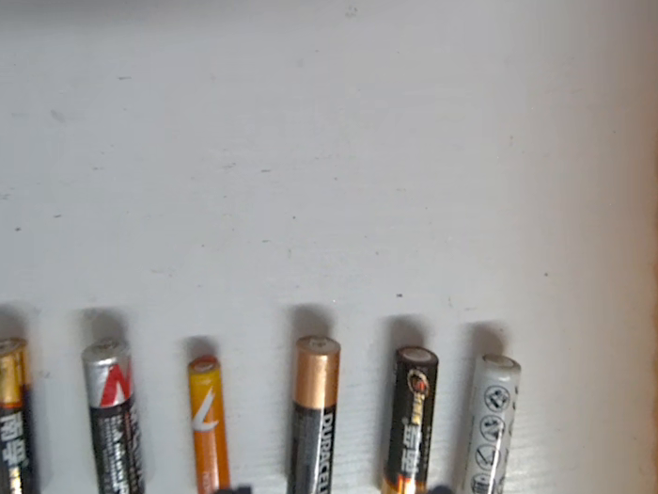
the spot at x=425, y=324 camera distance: 21 cm
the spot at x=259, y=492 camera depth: 22 cm
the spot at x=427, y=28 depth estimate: 19 cm
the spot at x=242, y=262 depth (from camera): 20 cm
